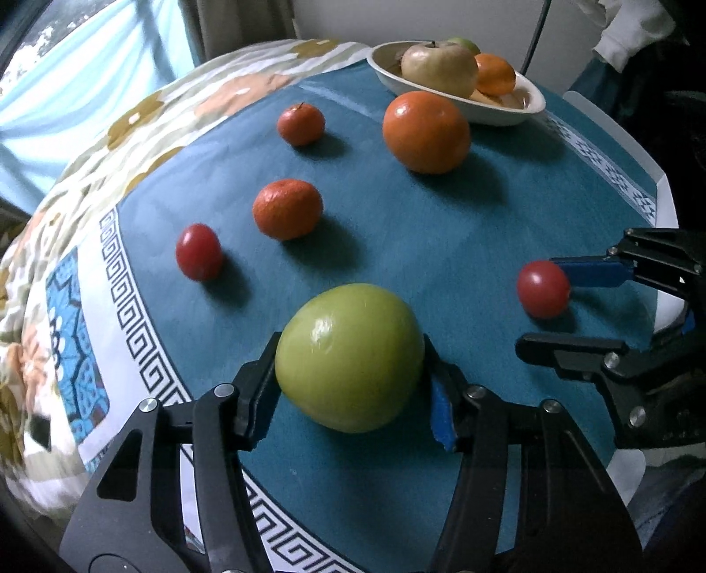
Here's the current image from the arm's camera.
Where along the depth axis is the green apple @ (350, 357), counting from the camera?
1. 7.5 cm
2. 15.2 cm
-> 1
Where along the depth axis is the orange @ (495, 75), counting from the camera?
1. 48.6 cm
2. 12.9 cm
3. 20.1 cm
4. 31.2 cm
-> 3
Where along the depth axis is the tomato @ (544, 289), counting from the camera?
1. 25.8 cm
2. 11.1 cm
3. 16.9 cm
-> 2
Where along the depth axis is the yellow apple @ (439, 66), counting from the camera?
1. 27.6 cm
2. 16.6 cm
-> 2
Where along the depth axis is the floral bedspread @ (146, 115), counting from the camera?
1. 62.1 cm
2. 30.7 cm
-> 1
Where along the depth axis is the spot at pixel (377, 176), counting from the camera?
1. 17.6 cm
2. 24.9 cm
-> 1
